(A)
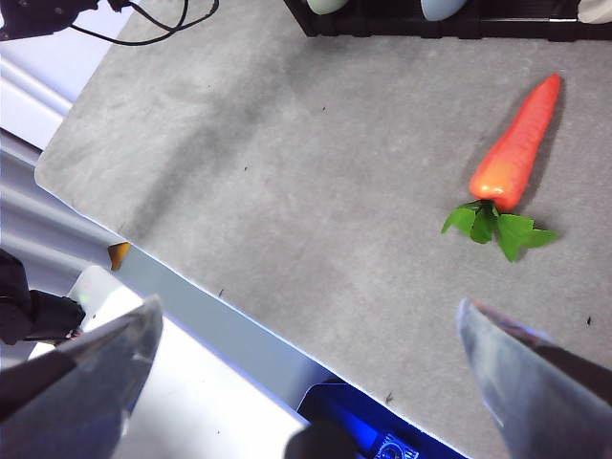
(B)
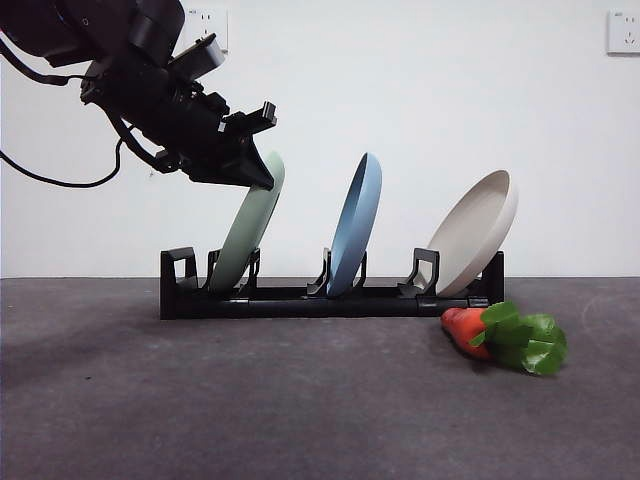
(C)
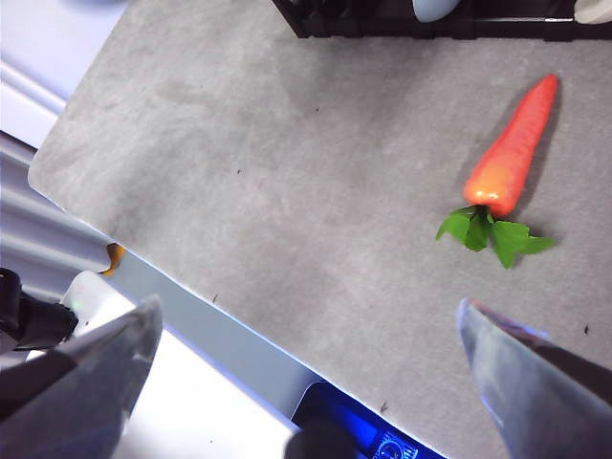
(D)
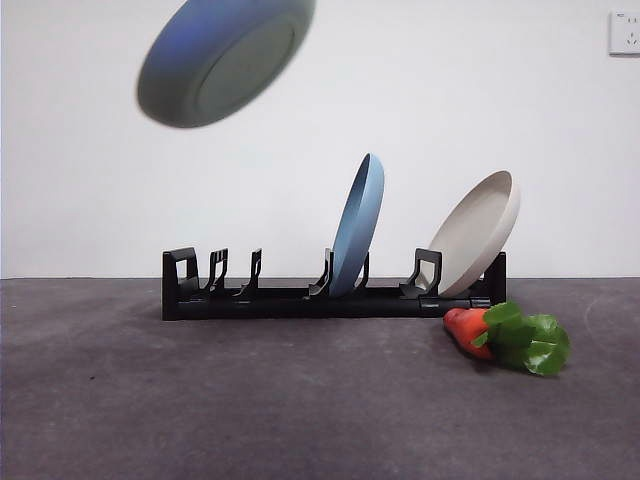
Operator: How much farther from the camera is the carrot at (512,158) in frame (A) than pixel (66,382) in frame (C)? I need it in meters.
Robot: 0.270
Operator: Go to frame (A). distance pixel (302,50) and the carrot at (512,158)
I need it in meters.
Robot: 0.329
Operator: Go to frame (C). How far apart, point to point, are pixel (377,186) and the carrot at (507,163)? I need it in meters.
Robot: 0.124
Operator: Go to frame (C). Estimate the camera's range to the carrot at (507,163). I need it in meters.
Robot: 0.346
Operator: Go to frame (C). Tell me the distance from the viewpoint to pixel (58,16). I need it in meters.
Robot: 1.293
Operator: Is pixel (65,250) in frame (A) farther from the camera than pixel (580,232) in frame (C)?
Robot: Yes.
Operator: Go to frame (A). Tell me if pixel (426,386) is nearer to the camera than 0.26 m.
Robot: No.
